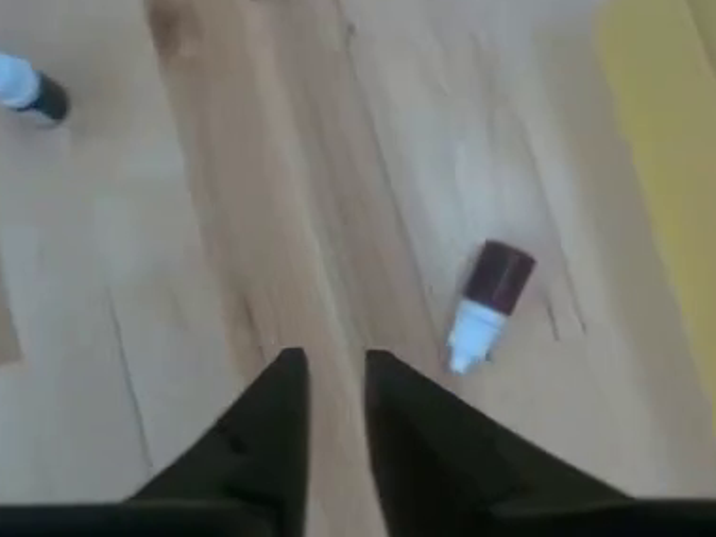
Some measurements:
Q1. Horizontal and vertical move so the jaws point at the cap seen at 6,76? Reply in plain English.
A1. Aiming the tool tip at the cap seen at 6,76 without moving forward requires 10.8 centimetres to the left and 4.2 centimetres up.

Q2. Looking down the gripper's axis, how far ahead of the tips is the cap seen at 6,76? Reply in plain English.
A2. The axial distance from the jaws to the cap seen at 6,76 is 13.3 centimetres.

